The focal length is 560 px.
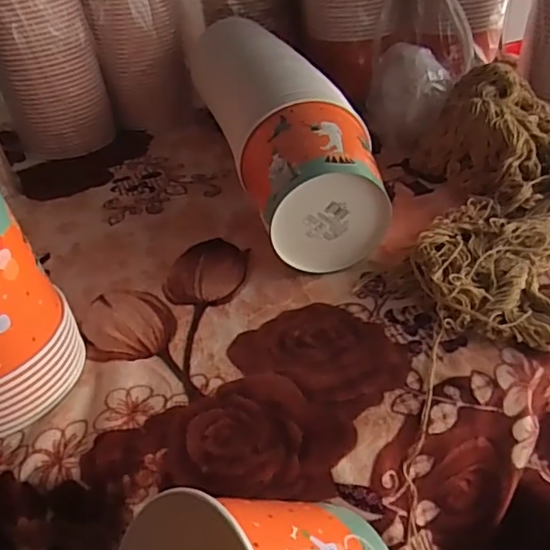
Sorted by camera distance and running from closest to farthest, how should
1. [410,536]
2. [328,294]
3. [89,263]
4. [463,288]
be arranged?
1. [410,536]
2. [463,288]
3. [328,294]
4. [89,263]

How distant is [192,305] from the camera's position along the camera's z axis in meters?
0.62

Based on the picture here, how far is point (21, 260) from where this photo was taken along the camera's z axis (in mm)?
478

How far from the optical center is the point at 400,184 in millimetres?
787

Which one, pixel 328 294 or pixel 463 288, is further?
pixel 328 294

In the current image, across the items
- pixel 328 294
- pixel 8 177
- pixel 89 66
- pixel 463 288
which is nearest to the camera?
pixel 463 288

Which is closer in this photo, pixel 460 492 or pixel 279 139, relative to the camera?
pixel 460 492

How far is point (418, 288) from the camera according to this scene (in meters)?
0.59

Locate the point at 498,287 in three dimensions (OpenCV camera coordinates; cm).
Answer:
(22.3, 1.3, 56.3)

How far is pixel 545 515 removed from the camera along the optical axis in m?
0.50

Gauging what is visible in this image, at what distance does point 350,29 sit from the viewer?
0.90 meters

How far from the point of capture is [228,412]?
49.4cm

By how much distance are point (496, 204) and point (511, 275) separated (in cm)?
12.8

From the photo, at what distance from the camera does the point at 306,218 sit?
59.7 cm

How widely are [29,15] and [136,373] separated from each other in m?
0.60

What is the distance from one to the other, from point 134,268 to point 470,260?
0.39m

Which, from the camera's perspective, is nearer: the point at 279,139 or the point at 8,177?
the point at 279,139

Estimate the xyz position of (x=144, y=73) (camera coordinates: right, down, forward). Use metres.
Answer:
(-0.222, -0.341, 0.955)

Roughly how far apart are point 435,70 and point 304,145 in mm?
273

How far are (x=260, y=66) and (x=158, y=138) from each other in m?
0.28

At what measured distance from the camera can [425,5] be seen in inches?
33.33

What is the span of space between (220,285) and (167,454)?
0.735ft

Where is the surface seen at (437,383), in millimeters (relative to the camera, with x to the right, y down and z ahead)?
(144, 96, 498)
